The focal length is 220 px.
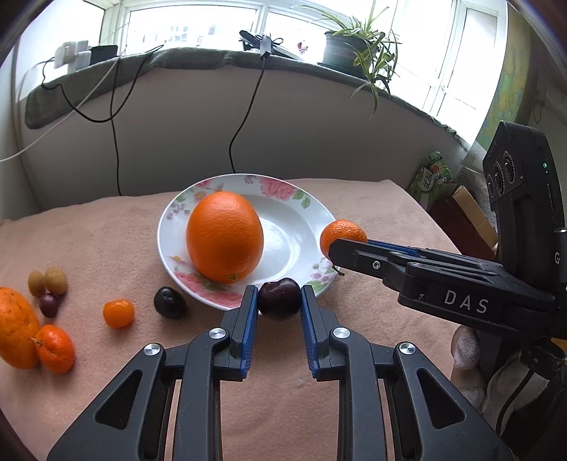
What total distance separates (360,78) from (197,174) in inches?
16.66

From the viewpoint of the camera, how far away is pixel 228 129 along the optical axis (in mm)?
364

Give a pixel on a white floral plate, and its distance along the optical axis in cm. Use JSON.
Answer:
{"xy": [283, 191], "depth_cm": 25.9}

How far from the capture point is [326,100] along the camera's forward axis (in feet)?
1.284

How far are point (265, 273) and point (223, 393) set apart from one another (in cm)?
11.2

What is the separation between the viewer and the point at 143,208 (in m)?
0.229

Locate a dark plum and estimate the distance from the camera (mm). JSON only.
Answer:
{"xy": [278, 296], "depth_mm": 108}

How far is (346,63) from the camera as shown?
15.00 inches

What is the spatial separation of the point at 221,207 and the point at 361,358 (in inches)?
5.25

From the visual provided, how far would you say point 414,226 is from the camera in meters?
0.318

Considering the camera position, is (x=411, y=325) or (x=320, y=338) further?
(x=411, y=325)

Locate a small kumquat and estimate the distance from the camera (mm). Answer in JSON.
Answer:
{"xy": [118, 312], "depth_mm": 126}

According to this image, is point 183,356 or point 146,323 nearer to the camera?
point 183,356

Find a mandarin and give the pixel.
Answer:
(342, 235)

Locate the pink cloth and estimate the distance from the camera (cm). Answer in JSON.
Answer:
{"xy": [106, 241], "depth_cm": 18.2}

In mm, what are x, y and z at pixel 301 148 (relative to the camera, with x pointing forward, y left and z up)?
(457, -48, 195)

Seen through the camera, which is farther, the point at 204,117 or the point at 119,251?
the point at 204,117

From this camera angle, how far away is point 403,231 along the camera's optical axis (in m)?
0.301

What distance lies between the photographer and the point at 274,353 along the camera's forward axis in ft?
0.495

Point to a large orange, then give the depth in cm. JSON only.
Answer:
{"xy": [224, 235], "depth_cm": 14.9}

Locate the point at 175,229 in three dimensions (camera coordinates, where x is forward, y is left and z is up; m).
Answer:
(0.188, 0.098, 0.006)

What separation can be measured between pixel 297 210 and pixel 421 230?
23.3cm

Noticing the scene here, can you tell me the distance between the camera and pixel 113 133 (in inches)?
10.51
